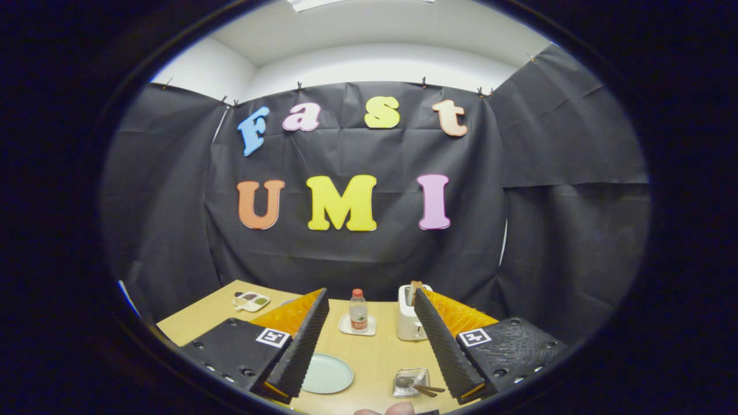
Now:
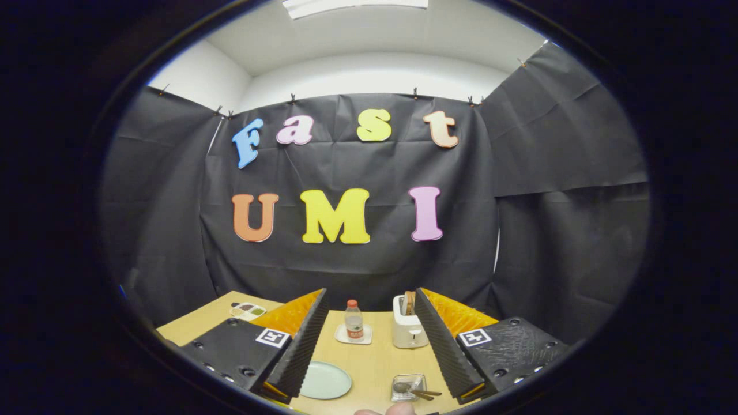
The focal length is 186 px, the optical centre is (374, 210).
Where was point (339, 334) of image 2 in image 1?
[342, 325]
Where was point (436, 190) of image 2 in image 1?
[444, 178]
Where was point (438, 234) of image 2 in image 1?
[445, 223]
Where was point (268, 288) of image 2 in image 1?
[273, 276]
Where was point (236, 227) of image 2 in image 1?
[241, 215]
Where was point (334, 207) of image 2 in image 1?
[341, 194]
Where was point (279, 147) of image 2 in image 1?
[286, 134]
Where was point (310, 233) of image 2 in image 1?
[316, 219]
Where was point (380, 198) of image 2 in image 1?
[388, 185]
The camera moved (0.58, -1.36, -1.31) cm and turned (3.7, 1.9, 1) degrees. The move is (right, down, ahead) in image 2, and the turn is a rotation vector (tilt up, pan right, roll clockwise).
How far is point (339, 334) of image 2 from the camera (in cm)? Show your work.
Same point in image 1: (342, 325)
Lens distortion: too large to triangulate
Depth by eye ~ 54.5 cm
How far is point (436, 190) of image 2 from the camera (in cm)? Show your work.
Same point in image 1: (444, 178)
Lens distortion: small
Without the rotation = (444, 178) rotated by (-3.7, -1.9, -1) degrees = (436, 189)
Parallax in y = 189 - 190 = -1 px, too small to triangulate
Depth by eye ~ 90.7 cm
